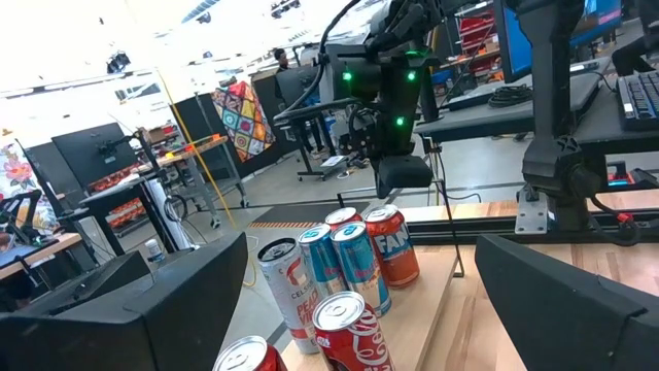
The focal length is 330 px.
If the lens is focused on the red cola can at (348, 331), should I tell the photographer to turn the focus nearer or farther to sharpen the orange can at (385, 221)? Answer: farther
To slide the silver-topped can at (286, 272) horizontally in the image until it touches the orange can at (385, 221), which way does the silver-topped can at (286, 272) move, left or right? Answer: right
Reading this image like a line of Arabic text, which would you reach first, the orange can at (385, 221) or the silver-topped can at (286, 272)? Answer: the orange can
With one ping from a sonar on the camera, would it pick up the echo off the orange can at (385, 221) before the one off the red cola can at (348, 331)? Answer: no
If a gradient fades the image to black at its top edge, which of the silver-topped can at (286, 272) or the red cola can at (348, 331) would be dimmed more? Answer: the silver-topped can
